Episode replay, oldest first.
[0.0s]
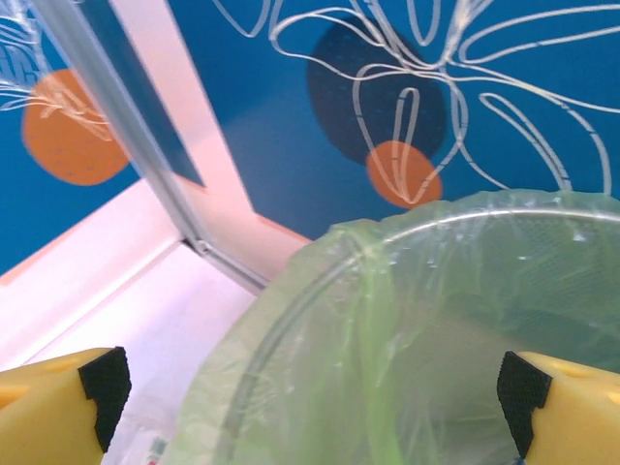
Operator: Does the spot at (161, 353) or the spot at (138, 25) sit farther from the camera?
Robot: the spot at (161, 353)
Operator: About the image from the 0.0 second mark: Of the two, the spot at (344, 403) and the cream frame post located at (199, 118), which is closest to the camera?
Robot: the spot at (344, 403)
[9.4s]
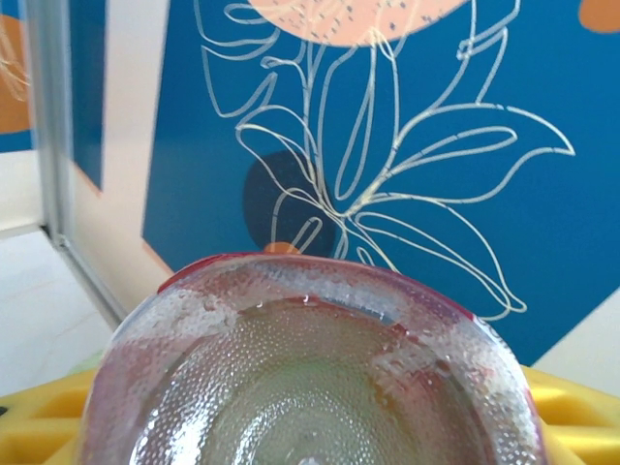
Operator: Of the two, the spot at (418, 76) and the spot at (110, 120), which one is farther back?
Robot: the spot at (110, 120)
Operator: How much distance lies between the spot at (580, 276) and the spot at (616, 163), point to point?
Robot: approximately 6.2 cm
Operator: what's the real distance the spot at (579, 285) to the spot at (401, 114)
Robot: approximately 14.4 cm
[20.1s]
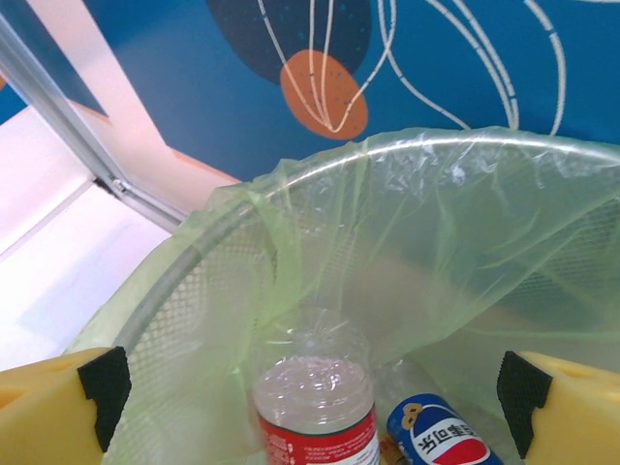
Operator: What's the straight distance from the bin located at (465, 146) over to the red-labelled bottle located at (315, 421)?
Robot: approximately 14.3 cm
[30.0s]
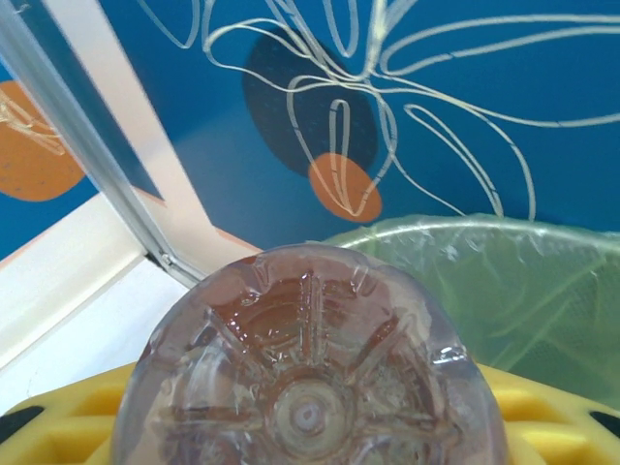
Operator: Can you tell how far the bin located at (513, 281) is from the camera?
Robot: approximately 19.6 cm
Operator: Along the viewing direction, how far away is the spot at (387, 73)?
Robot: approximately 18.8 cm
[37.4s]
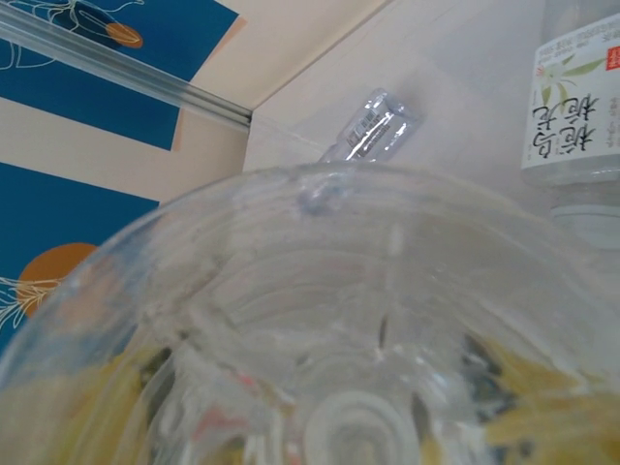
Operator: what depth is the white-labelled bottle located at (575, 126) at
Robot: approximately 21.1 cm
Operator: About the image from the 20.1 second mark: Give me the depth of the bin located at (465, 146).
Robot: approximately 16.0 cm
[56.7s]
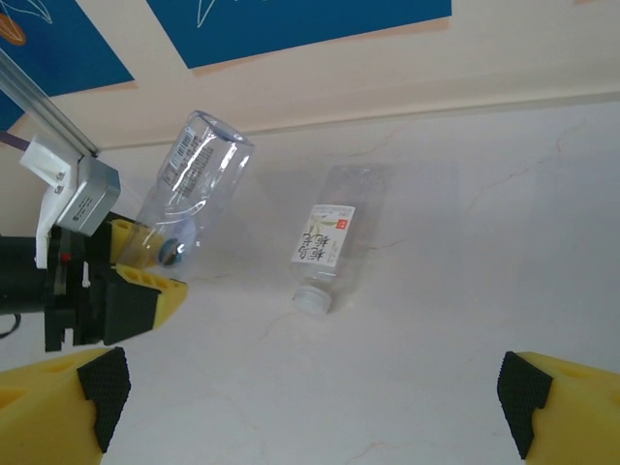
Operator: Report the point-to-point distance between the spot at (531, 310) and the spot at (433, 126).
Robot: approximately 29.5 cm
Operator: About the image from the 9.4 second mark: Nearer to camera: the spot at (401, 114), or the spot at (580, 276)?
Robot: the spot at (580, 276)
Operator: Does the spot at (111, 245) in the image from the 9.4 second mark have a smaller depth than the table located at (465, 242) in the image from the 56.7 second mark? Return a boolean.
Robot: false
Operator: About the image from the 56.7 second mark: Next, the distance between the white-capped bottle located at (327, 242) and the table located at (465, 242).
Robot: approximately 15.3 cm
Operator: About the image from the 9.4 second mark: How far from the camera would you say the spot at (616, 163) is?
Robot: approximately 18.6 cm
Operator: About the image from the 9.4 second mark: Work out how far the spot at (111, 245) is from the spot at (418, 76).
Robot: approximately 51.9 cm
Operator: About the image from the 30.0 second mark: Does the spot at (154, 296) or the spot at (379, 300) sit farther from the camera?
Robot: the spot at (154, 296)
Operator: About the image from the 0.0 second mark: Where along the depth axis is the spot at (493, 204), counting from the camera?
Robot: approximately 20.6 cm
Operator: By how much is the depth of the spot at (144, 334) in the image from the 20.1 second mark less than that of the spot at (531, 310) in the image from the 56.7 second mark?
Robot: 22.4 cm
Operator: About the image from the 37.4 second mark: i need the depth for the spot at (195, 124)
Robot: approximately 81.0 cm
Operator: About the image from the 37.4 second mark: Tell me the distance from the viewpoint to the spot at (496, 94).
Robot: approximately 31.5 cm
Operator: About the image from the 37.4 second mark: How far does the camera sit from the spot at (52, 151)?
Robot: approximately 65.6 cm
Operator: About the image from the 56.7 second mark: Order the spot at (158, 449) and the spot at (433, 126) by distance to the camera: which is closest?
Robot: the spot at (158, 449)
